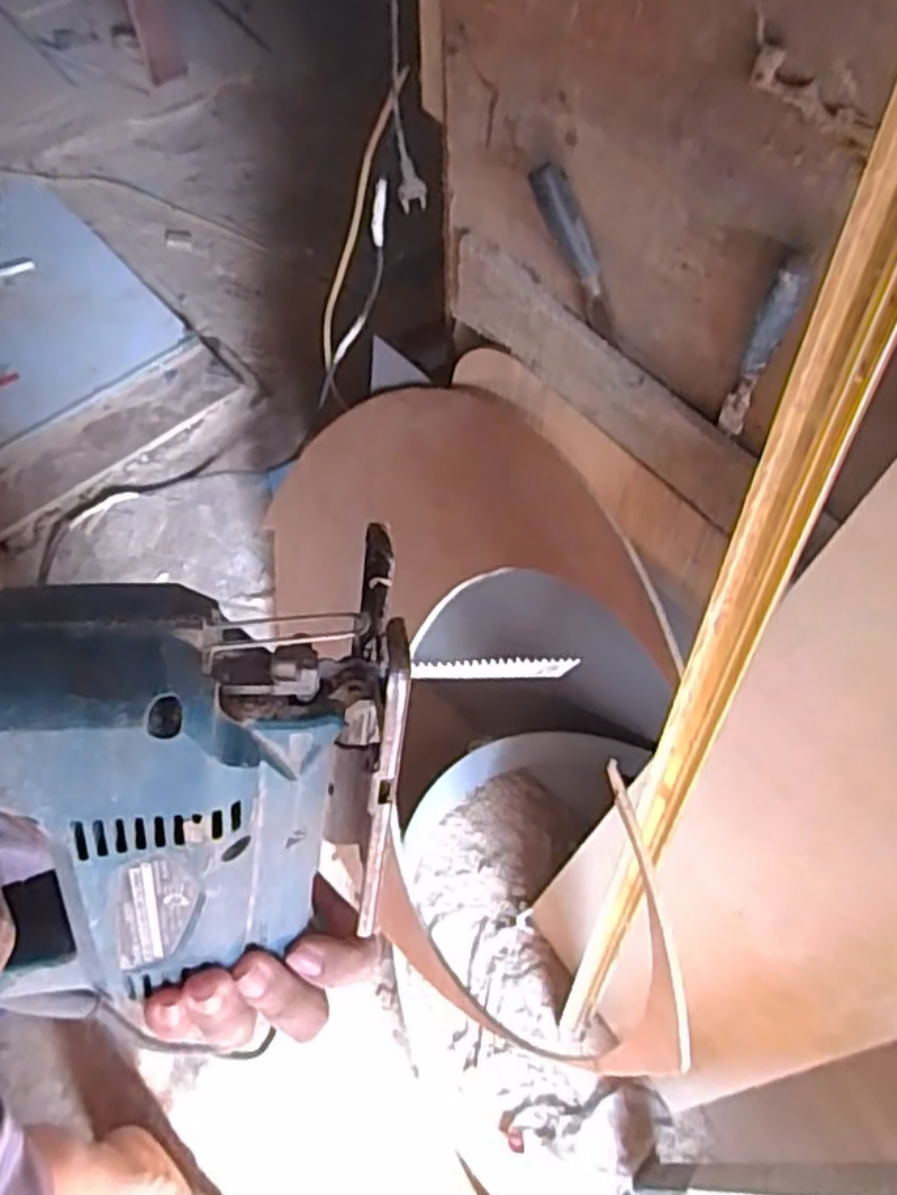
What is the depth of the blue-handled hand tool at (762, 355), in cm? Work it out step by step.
Opposite edges: (805, 254), (722, 432)
Actual size across the line of sight ≈ 14.9 cm
Size in the image = sqrt((805 - 722)^2 + (432 - 254)^2) = 196 px
Focal length ≈ 830 px
Depth = focal length * actual size / size in the image = 830 * 14.9 / 196 = 63.1 cm
